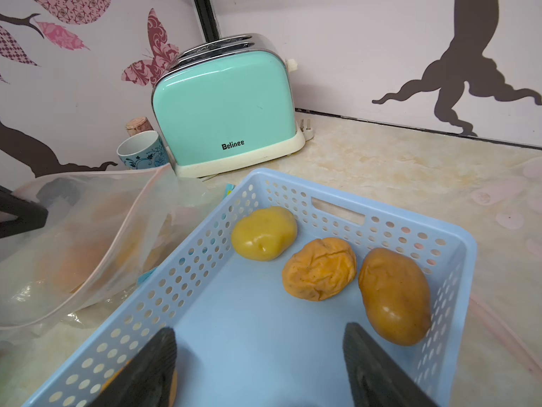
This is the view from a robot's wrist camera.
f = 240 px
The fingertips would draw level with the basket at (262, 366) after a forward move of 8.9 cm.
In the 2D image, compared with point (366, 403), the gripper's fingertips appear higher.
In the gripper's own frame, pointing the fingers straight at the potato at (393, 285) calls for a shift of 12.5 cm right and 7.5 cm down.
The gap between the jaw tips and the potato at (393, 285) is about 18.1 cm.
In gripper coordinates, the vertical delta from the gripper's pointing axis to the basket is 16.3 cm down.
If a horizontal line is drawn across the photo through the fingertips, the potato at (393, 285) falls above it.
